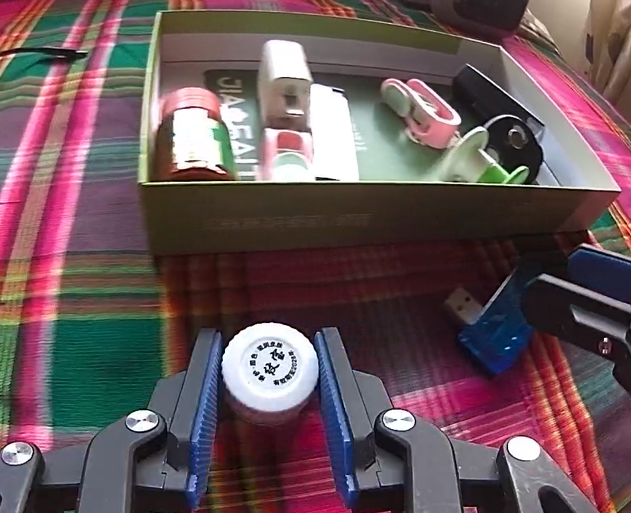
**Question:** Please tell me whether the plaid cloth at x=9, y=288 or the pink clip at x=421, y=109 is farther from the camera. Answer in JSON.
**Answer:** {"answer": "pink clip"}

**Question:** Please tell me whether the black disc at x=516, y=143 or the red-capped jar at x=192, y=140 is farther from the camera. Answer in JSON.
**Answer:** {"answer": "black disc"}

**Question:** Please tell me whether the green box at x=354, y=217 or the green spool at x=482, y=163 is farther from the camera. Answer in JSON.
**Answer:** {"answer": "green spool"}

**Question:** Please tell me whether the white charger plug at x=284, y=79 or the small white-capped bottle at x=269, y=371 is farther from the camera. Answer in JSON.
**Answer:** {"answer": "white charger plug"}

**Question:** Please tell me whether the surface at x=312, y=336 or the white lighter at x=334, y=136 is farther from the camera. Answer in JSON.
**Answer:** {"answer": "white lighter at x=334, y=136"}

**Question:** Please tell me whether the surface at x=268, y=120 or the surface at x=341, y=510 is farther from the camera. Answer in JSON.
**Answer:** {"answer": "surface at x=268, y=120"}

